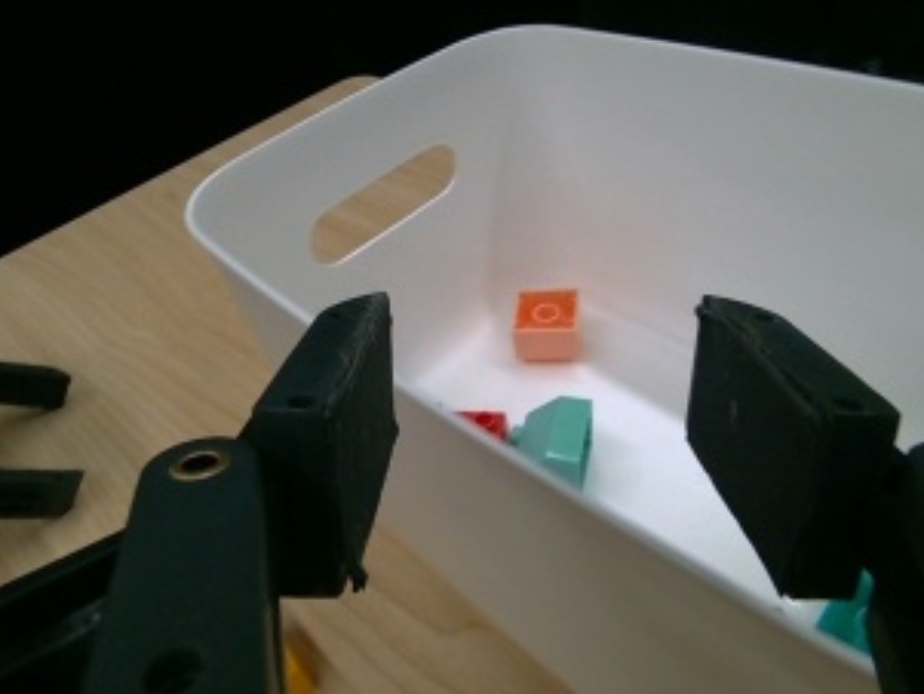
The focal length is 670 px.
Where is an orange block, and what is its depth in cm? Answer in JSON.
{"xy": [547, 333], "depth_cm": 32.2}
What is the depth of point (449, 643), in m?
0.248
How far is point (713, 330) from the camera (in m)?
0.093
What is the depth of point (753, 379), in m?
0.083
